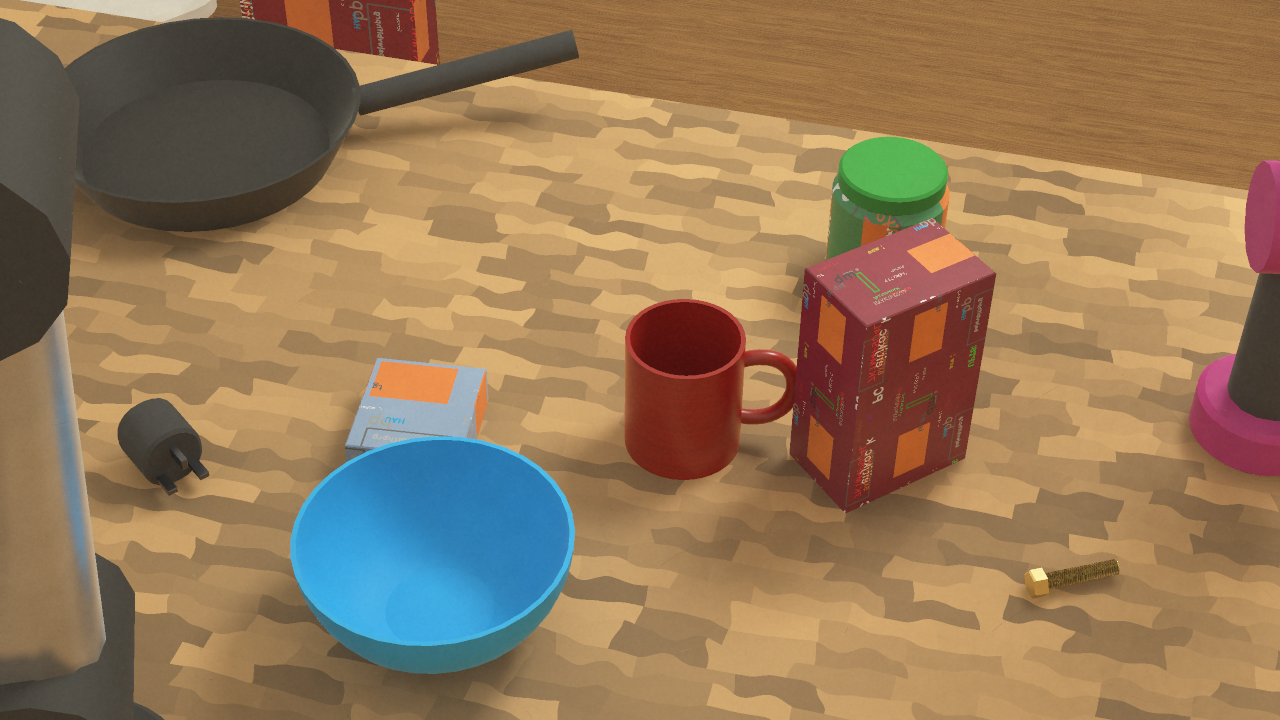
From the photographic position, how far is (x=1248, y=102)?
2.928 meters

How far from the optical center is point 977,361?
1.193m

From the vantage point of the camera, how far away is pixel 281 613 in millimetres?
1152

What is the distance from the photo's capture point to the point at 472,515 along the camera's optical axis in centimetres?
118.1

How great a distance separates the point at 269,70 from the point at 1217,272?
29.14 inches

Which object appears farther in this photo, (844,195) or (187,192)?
(187,192)

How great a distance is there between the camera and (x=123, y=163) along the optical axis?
4.828ft

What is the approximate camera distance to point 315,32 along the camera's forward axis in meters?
2.803

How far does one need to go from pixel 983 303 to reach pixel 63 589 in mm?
557

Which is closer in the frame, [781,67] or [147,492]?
[147,492]

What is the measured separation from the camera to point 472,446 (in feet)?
3.824

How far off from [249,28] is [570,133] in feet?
0.889

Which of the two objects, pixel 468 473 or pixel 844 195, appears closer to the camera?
pixel 468 473

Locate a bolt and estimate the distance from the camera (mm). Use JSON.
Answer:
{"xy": [1068, 576], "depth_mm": 1164}

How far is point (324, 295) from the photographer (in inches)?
53.79

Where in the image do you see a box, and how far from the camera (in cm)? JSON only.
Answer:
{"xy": [889, 362], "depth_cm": 114.4}

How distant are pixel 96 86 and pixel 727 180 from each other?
0.493 m

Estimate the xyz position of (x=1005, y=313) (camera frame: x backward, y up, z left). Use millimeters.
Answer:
(-1358, 32, -254)

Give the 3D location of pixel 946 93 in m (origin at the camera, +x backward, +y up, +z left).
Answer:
(-2.939, 0.400, -0.460)
